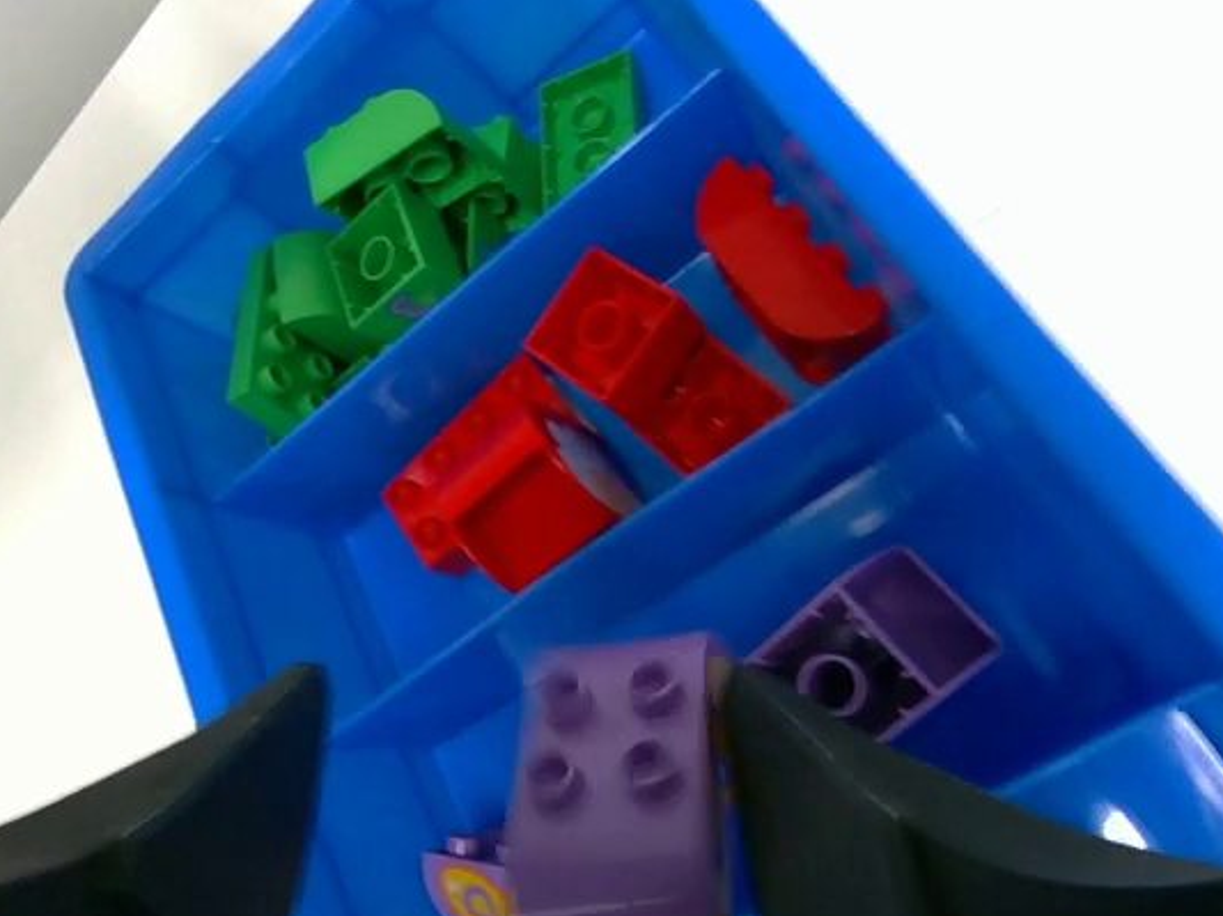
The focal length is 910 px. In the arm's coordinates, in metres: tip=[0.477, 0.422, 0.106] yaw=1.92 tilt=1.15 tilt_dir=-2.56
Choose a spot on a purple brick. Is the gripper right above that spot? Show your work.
Purple brick: at (618, 845)
Where the gripper would land: (557, 695)
Offset right in the image ≈ 0.015 m
Offset up in the image ≈ -0.025 m
Image right, in the arm's axes = (cos(yaw), sin(yaw)) = (cos(1.92), sin(1.92)) = (-0.342, 0.940)
Image up, in the arm's axes = (-sin(yaw), cos(yaw)) = (-0.940, -0.342)
Move = offset right × image right + offset up × image up = 0.015 × (-0.342, 0.940) + (-0.025) × (-0.940, -0.342) = (0.018, 0.023) m
Goal = tip + move = (0.477, 0.422) + (0.018, 0.023) = (0.495, 0.445) m
Length of the move = √(0.018² + 0.023²) = 0.029 m
Lined up (within 0.02 m)? 0.029 ≥ 0.02, so no
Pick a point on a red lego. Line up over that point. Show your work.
Red lego: at (790, 283)
Where the gripper would land: (557, 695)
Offset right in the image ≈ 0.036 m
Offset up in the image ≈ 0.102 m
Image right, in the arm's axes = (cos(yaw), sin(yaw)) = (cos(1.92), sin(1.92)) = (-0.342, 0.940)
Image up, in the arm's axes = (-sin(yaw), cos(yaw)) = (-0.940, -0.342)
Move = offset right × image right + offset up × image up = 0.036 × (-0.342, 0.940) + 0.102 × (-0.940, -0.342) = (-0.108, -0.001) m
Goal = tip + move = (0.477, 0.422) + (-0.108, -0.001) = (0.369, 0.421) m
Length of the move = √((-0.108)² + (-0.001)²) = 0.108 m
Already lined up (within 0.02 m)? 0.108 ≥ 0.02, so no
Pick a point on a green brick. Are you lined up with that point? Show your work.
Green brick: at (393, 258)
Where the gripper would land: (557, 695)
Offset right in the image ≈ -0.069 m
Offset up in the image ≈ 0.128 m
Image right, in the arm's axes = (cos(yaw), sin(yaw)) = (cos(1.92), sin(1.92)) = (-0.342, 0.940)
Image up, in the arm's axes = (-sin(yaw), cos(yaw)) = (-0.940, -0.342)
Move = offset right × image right + offset up × image up = -0.069 × (-0.342, 0.940) + 0.128 × (-0.940, -0.342) = (-0.097, -0.109) m
Goal = tip + move = (0.477, 0.422) + (-0.097, -0.109) = (0.380, 0.313) m
Length of the move = √((-0.097)² + (-0.109)²) = 0.146 m
Lined up (within 0.02 m)? 0.146 ≥ 0.02, so no
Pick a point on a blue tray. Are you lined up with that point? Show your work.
Blue tray: at (964, 448)
Where the gripper would land: (557, 695)
Offset right in the image ≈ 0.070 m
Offset up in the image ≈ 0.063 m
Image right, in the arm's axes = (cos(yaw), sin(yaw)) = (cos(1.92), sin(1.92)) = (-0.342, 0.940)
Image up, in the arm's axes = (-sin(yaw), cos(yaw)) = (-0.940, -0.342)
Move = offset right × image right + offset up × image up = 0.070 × (-0.342, 0.940) + 0.063 × (-0.940, -0.342) = (-0.083, 0.044) m
Goal = tip + move = (0.477, 0.422) + (-0.083, 0.044) = (0.394, 0.466) m
Length of the move = √((-0.083)² + 0.044²) = 0.094 m
Lined up (within 0.02 m)? 0.094 ≥ 0.02, so no
